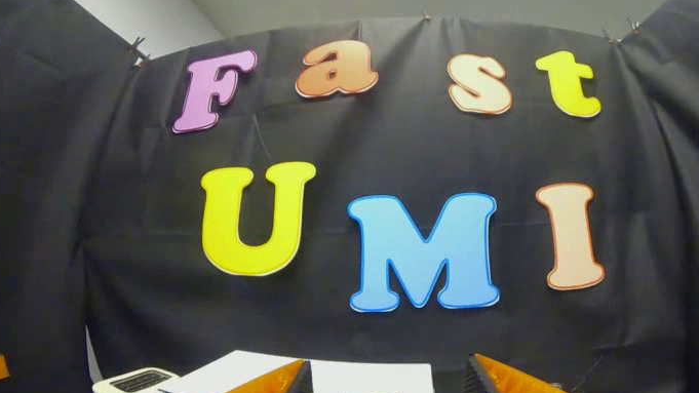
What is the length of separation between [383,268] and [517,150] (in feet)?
1.583

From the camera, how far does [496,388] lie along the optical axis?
99 millimetres

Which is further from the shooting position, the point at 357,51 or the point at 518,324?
the point at 357,51

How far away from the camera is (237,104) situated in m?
0.895

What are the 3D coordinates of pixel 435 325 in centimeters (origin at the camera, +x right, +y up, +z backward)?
(19.4, -33.4, -67.7)

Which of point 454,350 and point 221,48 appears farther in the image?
point 221,48

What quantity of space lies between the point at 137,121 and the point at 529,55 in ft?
4.138

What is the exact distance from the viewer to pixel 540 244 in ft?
2.253

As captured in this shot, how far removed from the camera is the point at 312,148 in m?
0.821

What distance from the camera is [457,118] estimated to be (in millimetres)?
802

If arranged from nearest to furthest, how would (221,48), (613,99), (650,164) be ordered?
(650,164)
(613,99)
(221,48)

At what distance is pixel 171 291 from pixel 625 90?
4.908 feet

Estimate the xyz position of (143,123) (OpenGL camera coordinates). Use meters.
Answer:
(-0.670, 0.280, -0.891)

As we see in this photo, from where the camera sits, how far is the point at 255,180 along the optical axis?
32.26 inches

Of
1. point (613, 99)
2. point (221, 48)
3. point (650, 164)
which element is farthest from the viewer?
point (221, 48)

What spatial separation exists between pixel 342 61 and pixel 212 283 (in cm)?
77.3

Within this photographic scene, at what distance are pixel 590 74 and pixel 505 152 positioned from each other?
477 mm

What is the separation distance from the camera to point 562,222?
0.685 metres

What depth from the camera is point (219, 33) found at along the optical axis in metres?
2.048

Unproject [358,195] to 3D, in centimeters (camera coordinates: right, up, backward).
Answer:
(2.2, 0.3, -78.0)

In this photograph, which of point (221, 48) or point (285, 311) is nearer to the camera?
point (285, 311)

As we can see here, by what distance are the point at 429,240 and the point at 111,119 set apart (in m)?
1.092

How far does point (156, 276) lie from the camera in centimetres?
75.2
